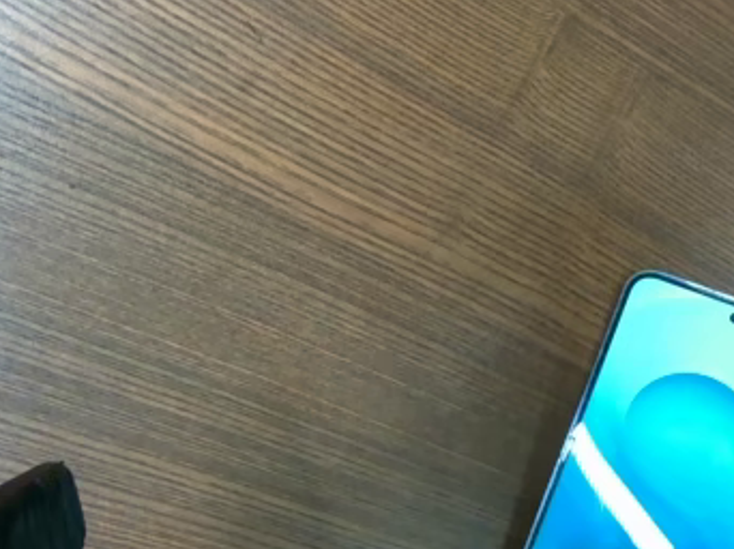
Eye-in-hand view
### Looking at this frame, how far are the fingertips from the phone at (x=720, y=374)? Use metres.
0.19 m.

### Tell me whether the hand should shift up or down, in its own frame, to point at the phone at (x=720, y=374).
Down.

